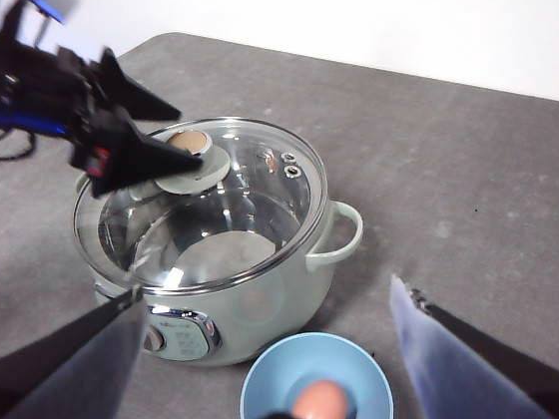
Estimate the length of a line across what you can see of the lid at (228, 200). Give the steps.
Real size: about 23.6 cm
Edges: (74, 228), (325, 184)
Apparent size = sqrt((325 - 74)^2 + (228 - 184)^2) = 255 px
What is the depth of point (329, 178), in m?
0.634
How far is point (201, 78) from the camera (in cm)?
88.9
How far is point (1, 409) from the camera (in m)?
0.069
